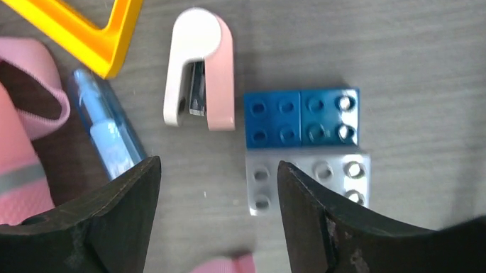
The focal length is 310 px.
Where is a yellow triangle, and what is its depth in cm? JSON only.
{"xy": [73, 3], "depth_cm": 18.9}
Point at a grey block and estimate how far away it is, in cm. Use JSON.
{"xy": [306, 159], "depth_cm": 16.0}
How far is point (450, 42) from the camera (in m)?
0.174
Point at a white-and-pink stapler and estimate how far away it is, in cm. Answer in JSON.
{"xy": [201, 67], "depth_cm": 16.9}
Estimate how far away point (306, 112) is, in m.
0.171
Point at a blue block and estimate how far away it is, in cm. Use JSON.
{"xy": [302, 117], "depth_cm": 17.1}
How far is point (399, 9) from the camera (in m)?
0.173
